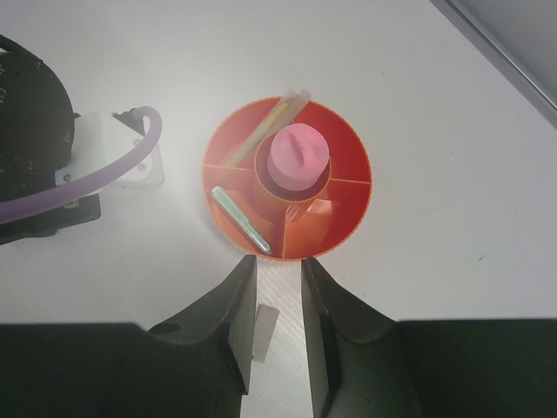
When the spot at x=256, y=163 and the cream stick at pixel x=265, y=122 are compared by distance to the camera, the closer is the spot at x=256, y=163.
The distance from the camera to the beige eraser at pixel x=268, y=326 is 14 in.
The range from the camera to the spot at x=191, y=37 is 16 in.
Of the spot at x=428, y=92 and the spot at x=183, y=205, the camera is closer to the spot at x=183, y=205.
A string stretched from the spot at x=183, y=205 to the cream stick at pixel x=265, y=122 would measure 5 in.
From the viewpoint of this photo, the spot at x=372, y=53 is 17 in away.
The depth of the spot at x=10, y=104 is 6 in.
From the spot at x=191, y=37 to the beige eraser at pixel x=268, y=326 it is 14 in.
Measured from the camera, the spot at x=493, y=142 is 17 in away.
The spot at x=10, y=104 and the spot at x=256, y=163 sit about 6 in from each other.
